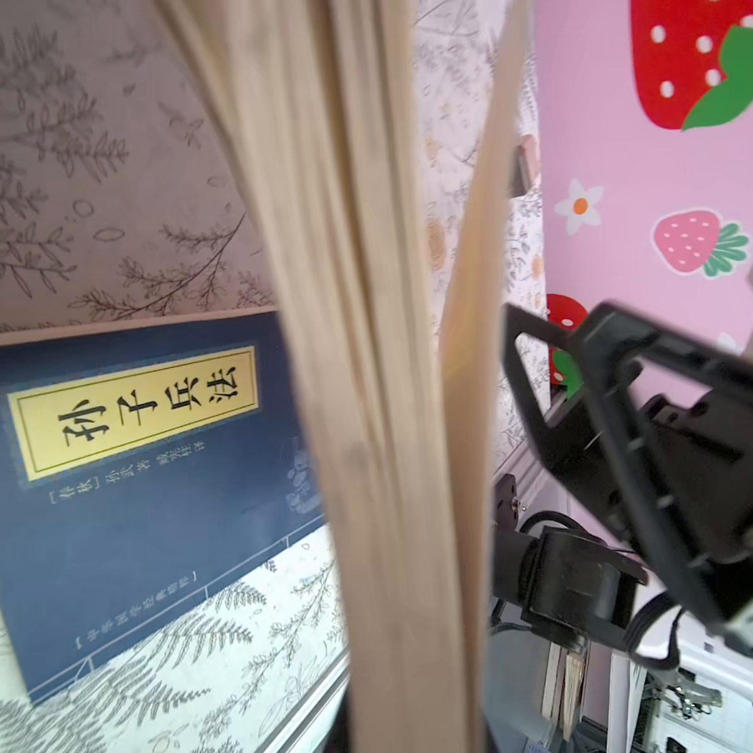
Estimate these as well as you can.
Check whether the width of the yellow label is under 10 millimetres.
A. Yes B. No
B. No
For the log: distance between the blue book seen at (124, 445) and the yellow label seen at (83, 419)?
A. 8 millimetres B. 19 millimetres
B. 19 millimetres
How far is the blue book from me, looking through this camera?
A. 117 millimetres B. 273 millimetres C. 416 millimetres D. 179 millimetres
D. 179 millimetres
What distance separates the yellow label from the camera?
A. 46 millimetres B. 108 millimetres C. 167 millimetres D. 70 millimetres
C. 167 millimetres
